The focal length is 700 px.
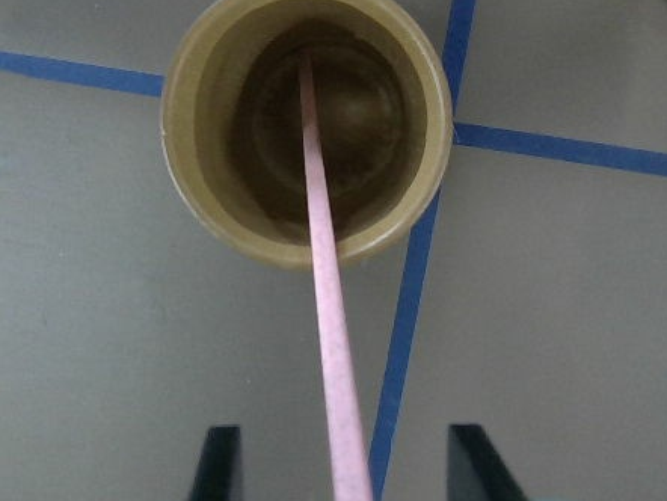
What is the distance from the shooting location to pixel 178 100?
0.197 meters

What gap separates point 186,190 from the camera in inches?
7.89

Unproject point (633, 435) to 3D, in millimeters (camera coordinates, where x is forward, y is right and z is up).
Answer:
(341, 139, -86)

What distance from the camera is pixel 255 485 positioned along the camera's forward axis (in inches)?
14.00

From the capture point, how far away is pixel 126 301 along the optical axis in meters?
0.341

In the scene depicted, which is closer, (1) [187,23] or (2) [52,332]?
(1) [187,23]

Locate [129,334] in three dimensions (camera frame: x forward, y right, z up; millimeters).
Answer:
(344, -101, -41)

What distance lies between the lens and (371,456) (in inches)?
13.76

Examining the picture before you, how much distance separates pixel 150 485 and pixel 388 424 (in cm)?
12.5

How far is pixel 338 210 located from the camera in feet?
0.948

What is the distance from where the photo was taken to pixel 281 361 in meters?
0.343

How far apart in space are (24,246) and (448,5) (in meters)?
0.231

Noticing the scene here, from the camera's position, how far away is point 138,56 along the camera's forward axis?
0.319m

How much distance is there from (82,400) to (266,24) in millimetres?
225

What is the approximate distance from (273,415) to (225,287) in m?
0.068

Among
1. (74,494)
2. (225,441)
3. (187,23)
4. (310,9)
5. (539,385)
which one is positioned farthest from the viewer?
(74,494)

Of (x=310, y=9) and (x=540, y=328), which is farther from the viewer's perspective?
(x=540, y=328)

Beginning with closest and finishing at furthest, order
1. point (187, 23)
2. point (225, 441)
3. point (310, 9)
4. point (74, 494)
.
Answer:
point (225, 441) < point (310, 9) < point (187, 23) < point (74, 494)

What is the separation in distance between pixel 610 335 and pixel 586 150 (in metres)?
0.086

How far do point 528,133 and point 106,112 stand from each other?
195 mm

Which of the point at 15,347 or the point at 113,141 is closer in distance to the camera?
the point at 113,141

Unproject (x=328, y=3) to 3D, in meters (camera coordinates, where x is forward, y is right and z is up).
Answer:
(0.199, -0.001, 0.071)

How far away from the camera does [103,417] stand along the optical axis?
353 mm
